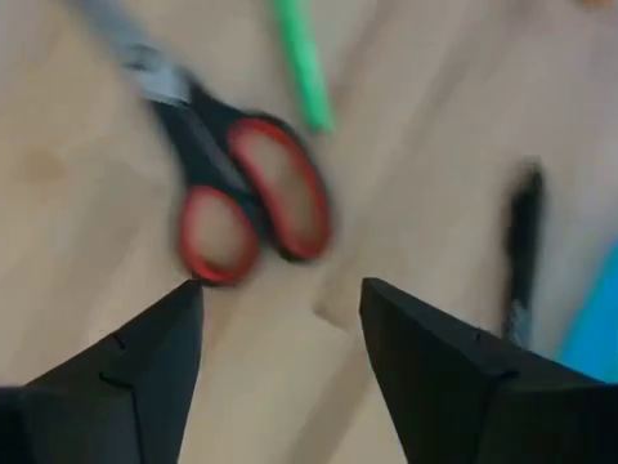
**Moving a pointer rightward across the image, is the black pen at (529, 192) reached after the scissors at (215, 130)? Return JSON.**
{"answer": "yes"}

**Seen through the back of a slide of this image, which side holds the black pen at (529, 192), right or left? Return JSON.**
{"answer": "left"}

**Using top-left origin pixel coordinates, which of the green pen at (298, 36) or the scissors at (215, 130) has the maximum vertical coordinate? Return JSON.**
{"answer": "the scissors"}

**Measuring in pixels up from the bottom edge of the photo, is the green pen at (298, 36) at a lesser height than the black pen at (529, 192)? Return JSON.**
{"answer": "no"}

